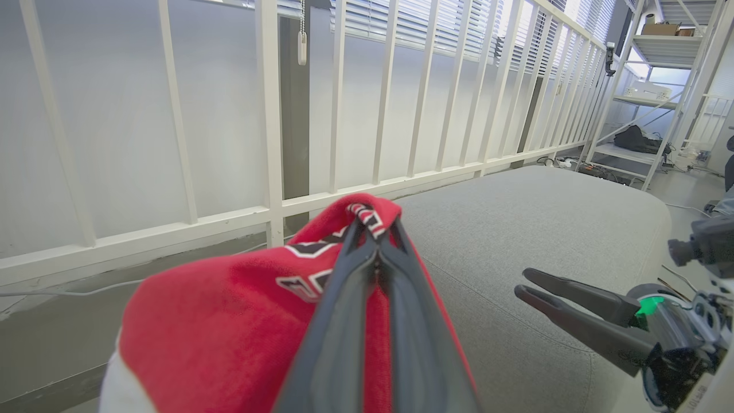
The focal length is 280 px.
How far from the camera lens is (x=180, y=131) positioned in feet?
1.90

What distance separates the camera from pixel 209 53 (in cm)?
75.9

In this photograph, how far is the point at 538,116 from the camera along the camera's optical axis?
6.503 ft

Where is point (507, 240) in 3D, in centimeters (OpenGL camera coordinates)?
(27.2, -7.9, -53.0)

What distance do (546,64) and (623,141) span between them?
2.18 meters

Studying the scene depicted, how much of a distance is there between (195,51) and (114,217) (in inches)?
19.90

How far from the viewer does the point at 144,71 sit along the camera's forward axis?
68.5 centimetres

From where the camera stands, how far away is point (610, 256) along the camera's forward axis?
517 millimetres

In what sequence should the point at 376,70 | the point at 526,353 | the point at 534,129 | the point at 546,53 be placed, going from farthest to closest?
the point at 534,129
the point at 546,53
the point at 376,70
the point at 526,353

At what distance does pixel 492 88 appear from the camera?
149.8 centimetres

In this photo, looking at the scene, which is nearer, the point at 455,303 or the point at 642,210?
the point at 455,303

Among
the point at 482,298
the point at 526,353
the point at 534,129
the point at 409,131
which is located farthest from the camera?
the point at 534,129

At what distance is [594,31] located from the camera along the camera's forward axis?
230.1 cm

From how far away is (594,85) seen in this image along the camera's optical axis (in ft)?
8.41

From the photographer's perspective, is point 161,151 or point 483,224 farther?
point 161,151

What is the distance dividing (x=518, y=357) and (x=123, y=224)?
3.221 ft

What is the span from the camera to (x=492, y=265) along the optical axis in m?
0.47

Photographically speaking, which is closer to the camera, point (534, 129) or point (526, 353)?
point (526, 353)

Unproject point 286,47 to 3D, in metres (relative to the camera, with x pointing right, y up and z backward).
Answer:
(-0.236, 0.453, -0.833)

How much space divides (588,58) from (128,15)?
2.97m

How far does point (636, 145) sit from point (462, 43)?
3148 millimetres

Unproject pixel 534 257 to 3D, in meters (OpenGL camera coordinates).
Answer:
(0.298, -0.105, -0.486)

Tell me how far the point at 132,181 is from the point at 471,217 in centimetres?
88.2
